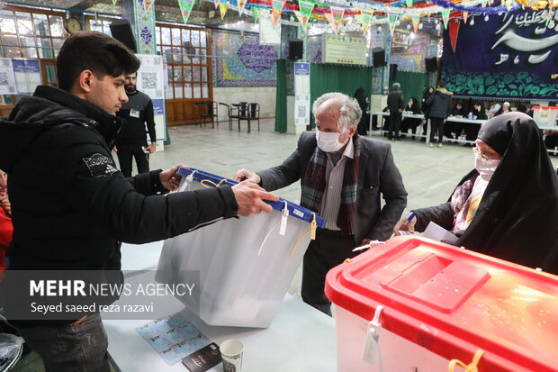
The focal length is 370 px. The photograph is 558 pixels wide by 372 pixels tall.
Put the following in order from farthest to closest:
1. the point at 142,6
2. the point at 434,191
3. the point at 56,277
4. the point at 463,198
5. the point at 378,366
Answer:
the point at 142,6 → the point at 434,191 → the point at 463,198 → the point at 56,277 → the point at 378,366

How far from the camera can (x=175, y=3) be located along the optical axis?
33.8 ft

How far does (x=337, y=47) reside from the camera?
429 inches

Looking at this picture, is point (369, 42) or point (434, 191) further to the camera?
point (369, 42)

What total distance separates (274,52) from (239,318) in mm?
14318

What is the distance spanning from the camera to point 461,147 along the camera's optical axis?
8945 millimetres

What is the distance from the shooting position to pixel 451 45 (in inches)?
516

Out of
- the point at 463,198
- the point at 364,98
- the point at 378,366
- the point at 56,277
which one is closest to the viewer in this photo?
the point at 378,366

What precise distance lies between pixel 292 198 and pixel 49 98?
3.93 metres

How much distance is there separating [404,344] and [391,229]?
1.17 m

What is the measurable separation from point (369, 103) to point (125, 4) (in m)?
7.93

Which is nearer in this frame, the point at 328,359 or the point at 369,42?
the point at 328,359

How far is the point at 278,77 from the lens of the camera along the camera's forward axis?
10.3m

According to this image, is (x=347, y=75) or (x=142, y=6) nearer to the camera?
(x=142, y=6)

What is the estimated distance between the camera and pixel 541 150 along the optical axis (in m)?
1.17

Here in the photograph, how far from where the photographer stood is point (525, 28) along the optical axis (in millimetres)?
11500

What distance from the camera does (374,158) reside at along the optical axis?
1774 millimetres

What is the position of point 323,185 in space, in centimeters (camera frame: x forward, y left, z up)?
(180, -22, 0)

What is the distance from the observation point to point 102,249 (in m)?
1.02

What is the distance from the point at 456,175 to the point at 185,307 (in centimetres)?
580

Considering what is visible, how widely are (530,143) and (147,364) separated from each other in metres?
1.39

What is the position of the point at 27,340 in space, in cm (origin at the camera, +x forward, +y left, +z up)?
(104, 71, -43)

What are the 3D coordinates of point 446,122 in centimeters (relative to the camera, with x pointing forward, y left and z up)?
(954, -434, 163)
